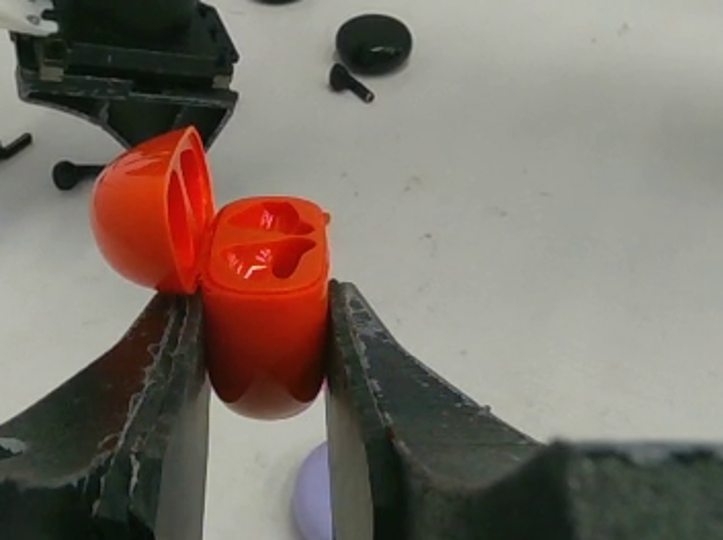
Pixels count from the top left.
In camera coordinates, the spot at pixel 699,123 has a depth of 48.4 cm.
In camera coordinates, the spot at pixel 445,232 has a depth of 42.3 cm.
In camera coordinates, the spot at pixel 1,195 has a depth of 43.1 cm.
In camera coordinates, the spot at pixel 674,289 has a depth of 40.3 cm.
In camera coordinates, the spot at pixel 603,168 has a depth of 45.7 cm.
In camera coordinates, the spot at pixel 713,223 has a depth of 43.1 cm.
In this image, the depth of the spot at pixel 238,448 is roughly 33.9 cm.
